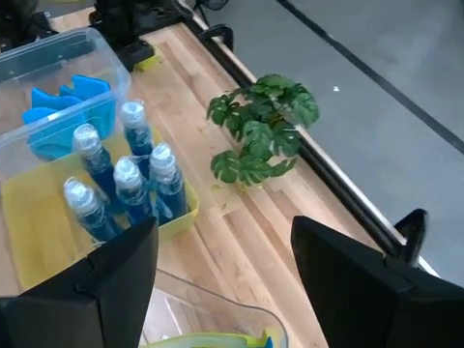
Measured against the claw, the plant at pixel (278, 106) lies right.
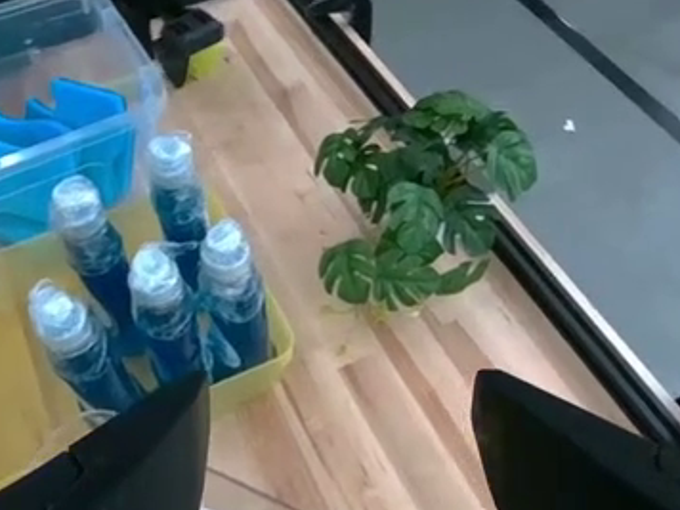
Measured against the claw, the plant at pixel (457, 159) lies right.
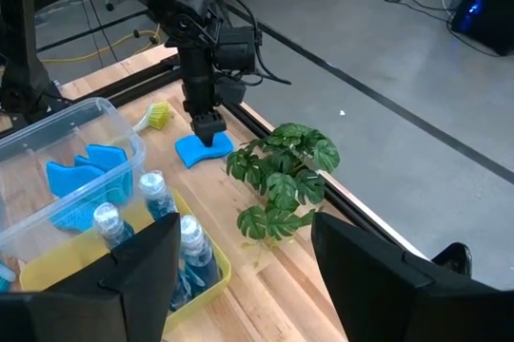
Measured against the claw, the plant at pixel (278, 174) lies right.
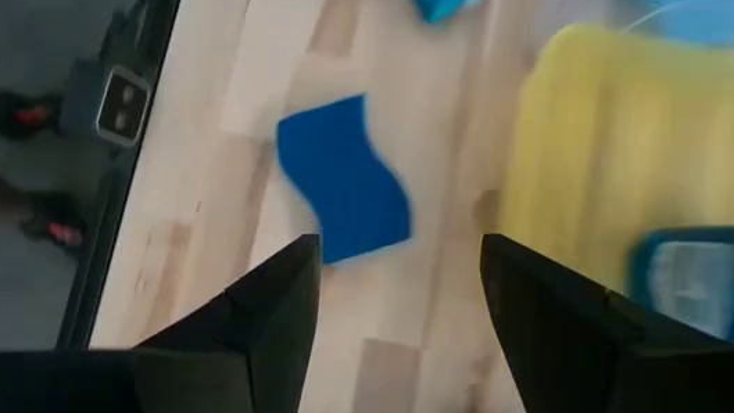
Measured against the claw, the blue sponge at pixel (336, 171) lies left.
